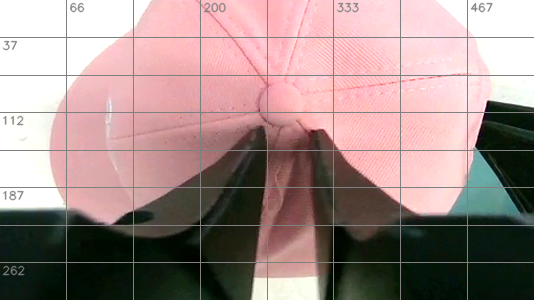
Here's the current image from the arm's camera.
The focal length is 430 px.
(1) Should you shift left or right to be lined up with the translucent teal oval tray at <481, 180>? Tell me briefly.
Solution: I'd say right.
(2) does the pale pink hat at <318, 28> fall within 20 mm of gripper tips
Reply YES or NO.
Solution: NO
